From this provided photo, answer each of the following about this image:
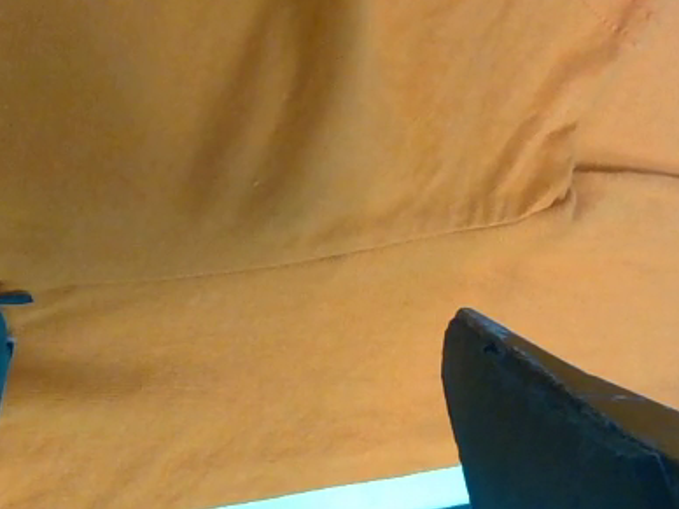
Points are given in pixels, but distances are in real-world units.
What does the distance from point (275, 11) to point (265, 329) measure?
0.080 metres

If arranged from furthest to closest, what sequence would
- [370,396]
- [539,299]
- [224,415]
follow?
[539,299] > [370,396] > [224,415]

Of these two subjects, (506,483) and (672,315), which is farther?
(672,315)

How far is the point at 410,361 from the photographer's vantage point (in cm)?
23.0

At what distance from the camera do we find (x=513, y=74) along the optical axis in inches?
7.66

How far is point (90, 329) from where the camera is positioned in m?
0.160

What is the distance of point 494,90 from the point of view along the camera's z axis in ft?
0.636

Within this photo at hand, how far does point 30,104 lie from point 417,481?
0.654 feet

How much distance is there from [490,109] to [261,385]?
0.301 ft

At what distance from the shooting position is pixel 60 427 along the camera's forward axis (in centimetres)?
16.8

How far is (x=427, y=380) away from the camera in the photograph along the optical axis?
240 mm

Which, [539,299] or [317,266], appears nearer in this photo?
[317,266]

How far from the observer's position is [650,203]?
262 millimetres

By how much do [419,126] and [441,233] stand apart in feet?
0.121

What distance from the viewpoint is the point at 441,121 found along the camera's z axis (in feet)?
0.622

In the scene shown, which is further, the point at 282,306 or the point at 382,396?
the point at 382,396

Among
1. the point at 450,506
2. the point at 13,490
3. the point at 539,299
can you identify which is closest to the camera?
the point at 13,490

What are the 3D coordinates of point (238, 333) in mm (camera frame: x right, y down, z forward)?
(-25, 19, 186)

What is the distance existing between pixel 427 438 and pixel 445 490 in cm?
4.4

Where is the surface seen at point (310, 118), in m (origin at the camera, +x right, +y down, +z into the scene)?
(-0.007, -0.029, 0.163)

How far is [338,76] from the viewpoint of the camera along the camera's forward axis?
161mm

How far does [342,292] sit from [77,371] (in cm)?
7.1

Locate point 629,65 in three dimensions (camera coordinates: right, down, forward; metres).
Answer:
(0.078, -0.052, 0.220)
